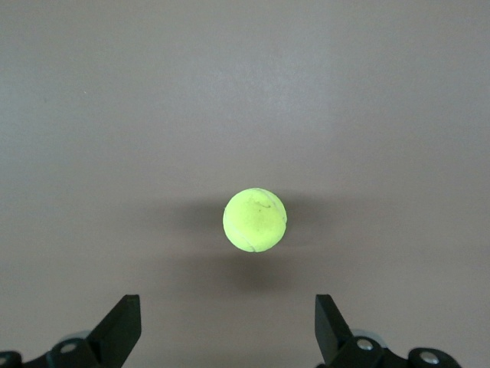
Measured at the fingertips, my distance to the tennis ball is 5 inches.
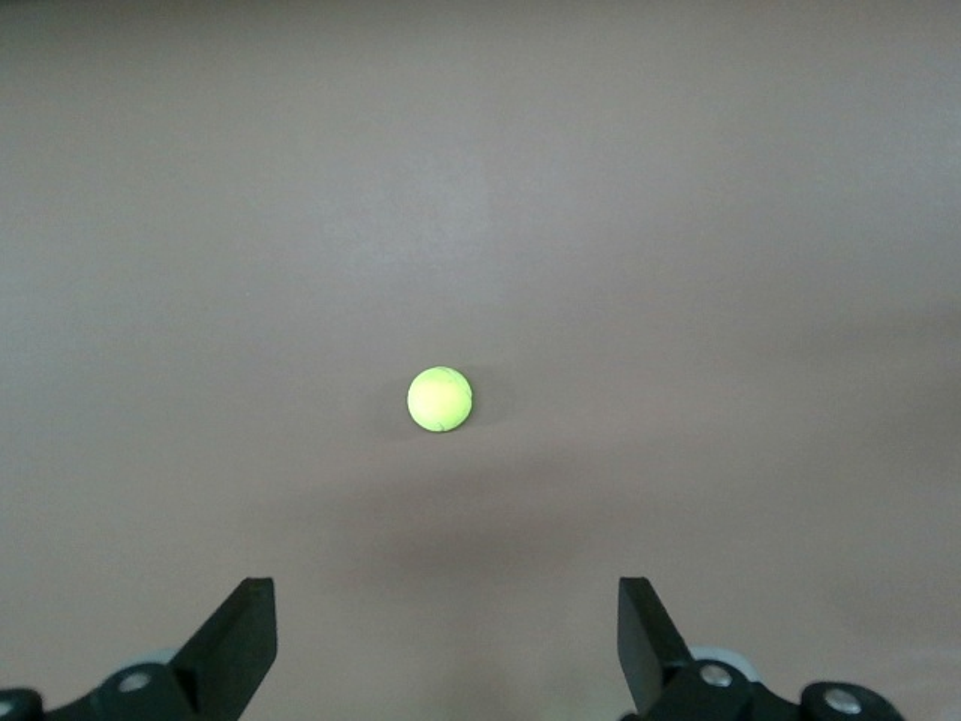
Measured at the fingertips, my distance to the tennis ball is 17 inches.
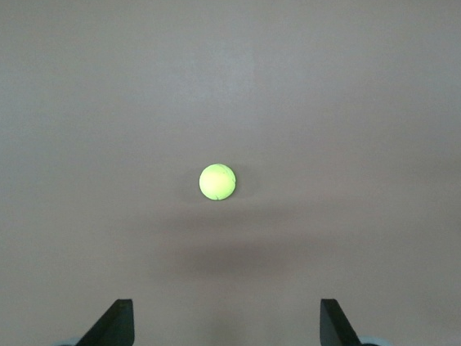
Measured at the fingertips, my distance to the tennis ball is 16 inches.
